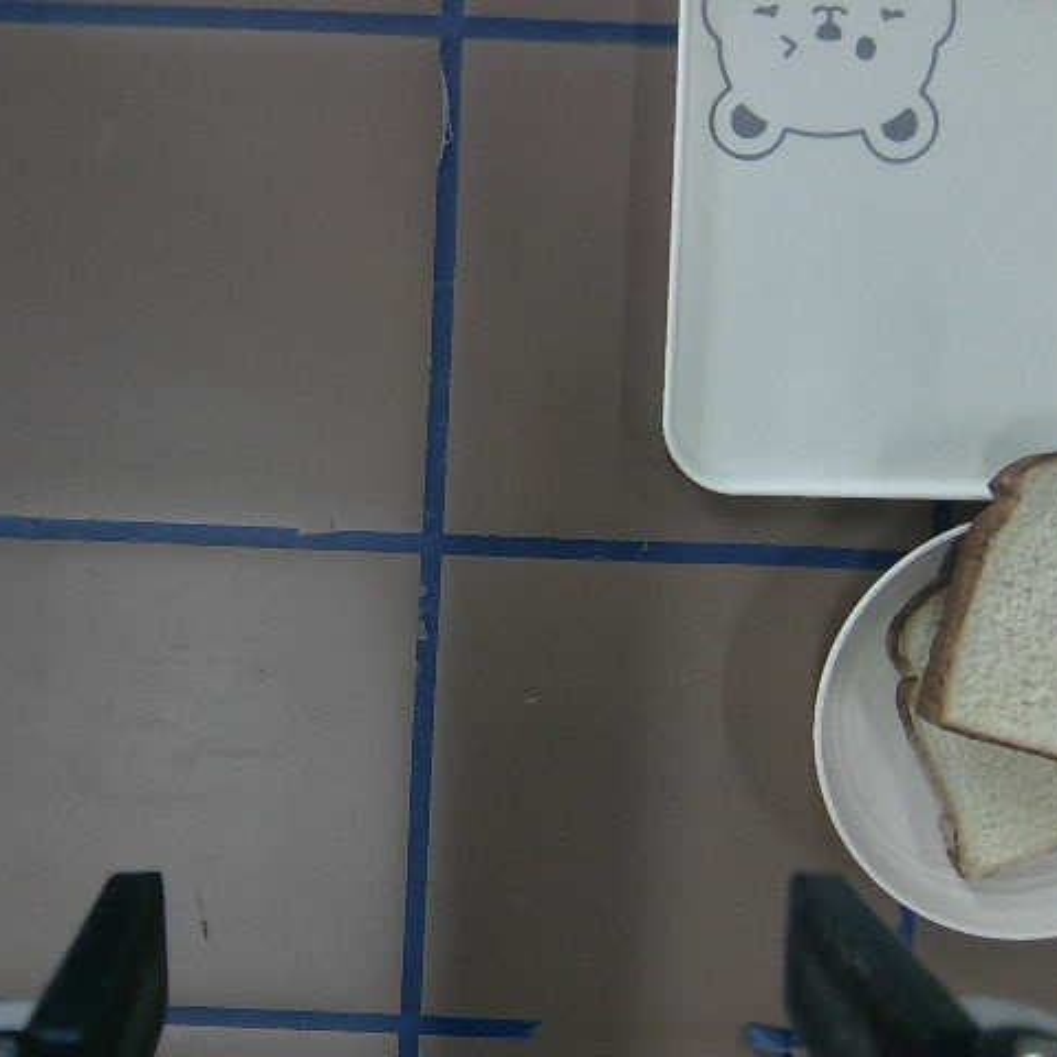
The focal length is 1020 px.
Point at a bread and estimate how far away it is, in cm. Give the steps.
Pixel: (1007, 670)
Opposite edges: (1001, 474), (1001, 743)
Size in pixels = 743 − 474 = 269 px
Real size ≈ 11.7 cm
Depth = focal length × real size / size in pixels = 1020 × 11.7 / 269 = 44.4 cm
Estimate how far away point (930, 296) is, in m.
0.48
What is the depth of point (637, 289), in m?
0.48
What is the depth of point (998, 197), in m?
0.47
